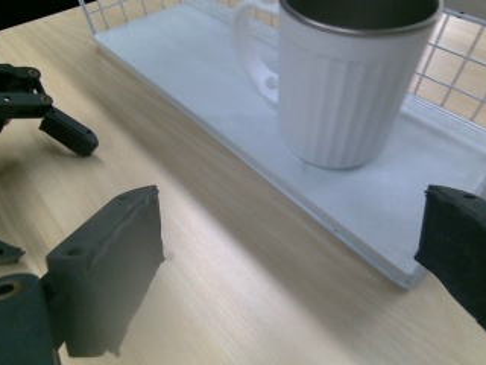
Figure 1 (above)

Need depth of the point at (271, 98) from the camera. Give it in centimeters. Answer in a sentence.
Its depth is about 25.2cm.
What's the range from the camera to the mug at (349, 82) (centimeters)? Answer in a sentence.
Its depth is about 17.2cm.
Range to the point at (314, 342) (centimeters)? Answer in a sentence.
It's about 17.4cm away.
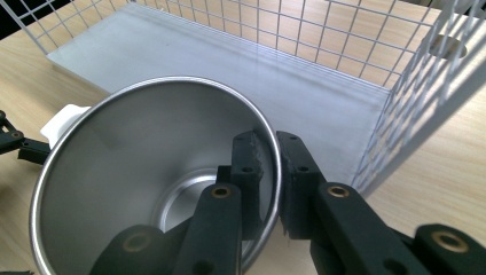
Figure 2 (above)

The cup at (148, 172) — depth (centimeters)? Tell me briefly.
Somewhere near 16.8cm.
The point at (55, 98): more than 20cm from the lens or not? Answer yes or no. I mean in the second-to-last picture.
Yes
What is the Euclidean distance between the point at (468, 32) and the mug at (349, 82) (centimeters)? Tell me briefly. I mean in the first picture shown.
31.8cm or so.
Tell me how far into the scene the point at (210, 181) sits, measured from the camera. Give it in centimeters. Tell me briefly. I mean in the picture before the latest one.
Looks like 24.9cm.
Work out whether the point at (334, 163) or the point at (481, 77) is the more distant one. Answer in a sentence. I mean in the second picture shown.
It would be the point at (334, 163).
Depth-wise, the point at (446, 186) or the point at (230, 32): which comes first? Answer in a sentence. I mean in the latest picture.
It looks like the point at (446, 186) is nearer.
